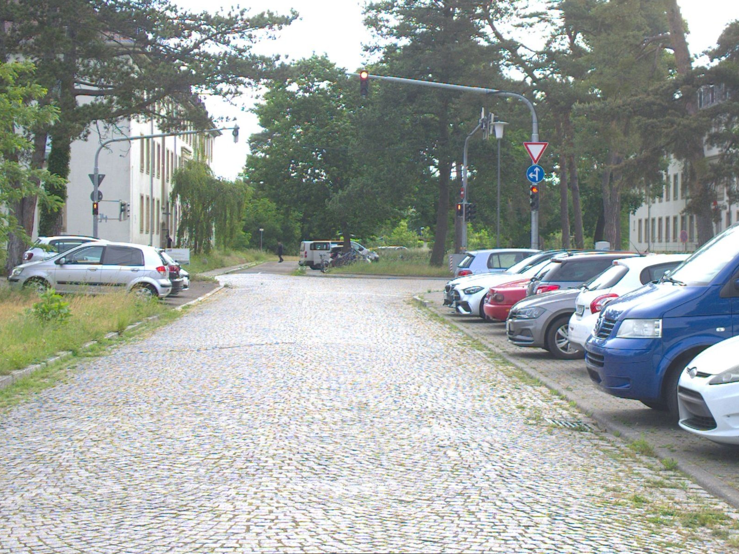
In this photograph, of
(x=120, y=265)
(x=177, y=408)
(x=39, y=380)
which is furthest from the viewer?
(x=120, y=265)

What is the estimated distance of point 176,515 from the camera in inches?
353

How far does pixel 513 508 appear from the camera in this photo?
9486mm

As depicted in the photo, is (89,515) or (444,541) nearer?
(444,541)

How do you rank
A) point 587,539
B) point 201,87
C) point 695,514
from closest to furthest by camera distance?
point 587,539
point 695,514
point 201,87

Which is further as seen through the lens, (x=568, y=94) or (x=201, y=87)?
(x=568, y=94)

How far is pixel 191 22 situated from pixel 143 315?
31.6 meters

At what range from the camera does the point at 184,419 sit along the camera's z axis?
45.5ft

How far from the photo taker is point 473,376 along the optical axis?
19.0m

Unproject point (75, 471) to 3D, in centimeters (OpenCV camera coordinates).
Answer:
(-201, 133, 1086)

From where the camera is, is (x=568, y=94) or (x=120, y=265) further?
(x=568, y=94)

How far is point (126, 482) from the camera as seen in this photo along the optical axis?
1026 centimetres

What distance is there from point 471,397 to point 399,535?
7.95 meters

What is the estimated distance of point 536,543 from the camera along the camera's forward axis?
27.4 ft

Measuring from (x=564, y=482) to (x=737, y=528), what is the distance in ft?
5.68

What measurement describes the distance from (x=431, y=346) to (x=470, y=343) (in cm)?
160

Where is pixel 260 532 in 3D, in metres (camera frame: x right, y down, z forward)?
(-0.58, 1.34, 8.36)

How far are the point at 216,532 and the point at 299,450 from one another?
3.30 meters

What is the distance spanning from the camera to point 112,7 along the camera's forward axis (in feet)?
184

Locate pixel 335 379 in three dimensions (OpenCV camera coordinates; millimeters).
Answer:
(-378, 1142, 17702)

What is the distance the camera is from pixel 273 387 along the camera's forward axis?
16.6 meters

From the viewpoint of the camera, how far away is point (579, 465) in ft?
38.3

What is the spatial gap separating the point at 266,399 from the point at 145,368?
4.35 meters
